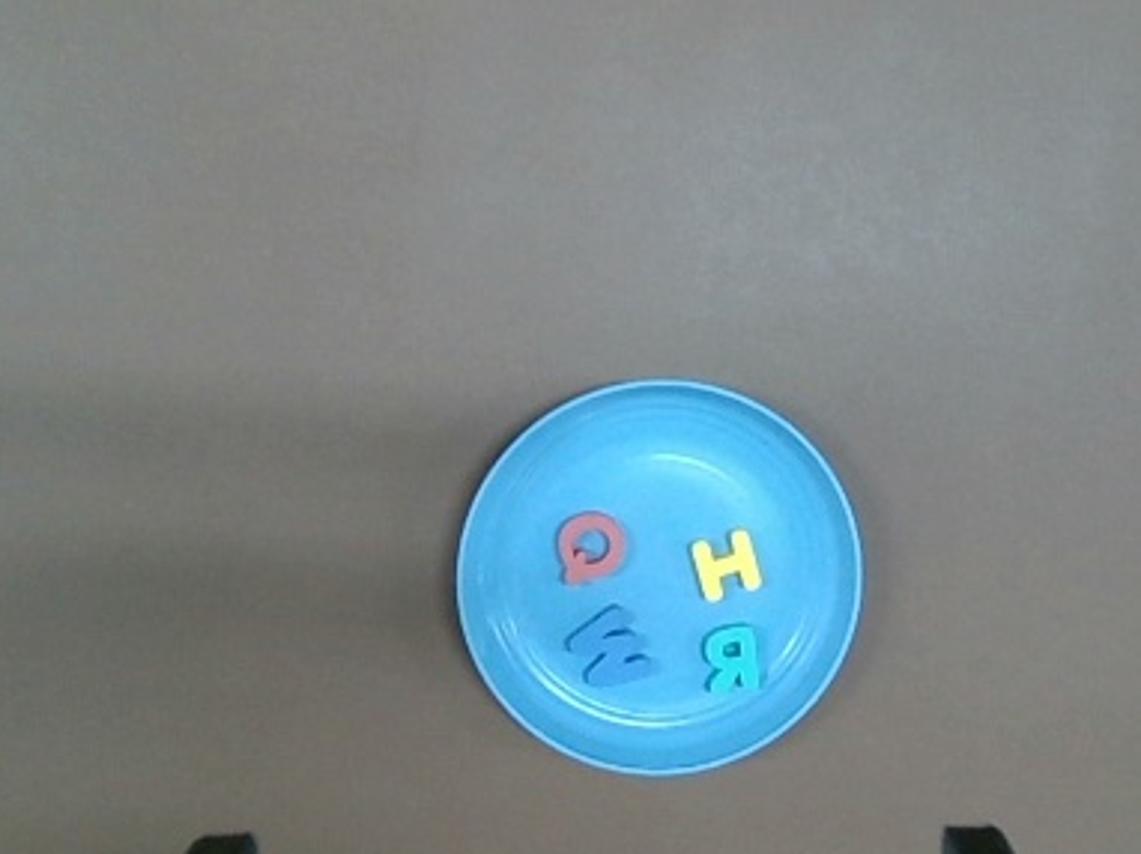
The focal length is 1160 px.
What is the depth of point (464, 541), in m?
0.551
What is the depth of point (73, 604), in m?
0.567
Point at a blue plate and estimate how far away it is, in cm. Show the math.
Location: (658, 568)
Edge pixels: (458, 577), (861, 577)
Size in the image = 861 - 458 = 403 px
Real size: about 19.6 cm
Distance = focal length * real size / size in the image = 1160 * 19.6 / 403 = 56.4 cm
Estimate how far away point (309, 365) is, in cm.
56.0
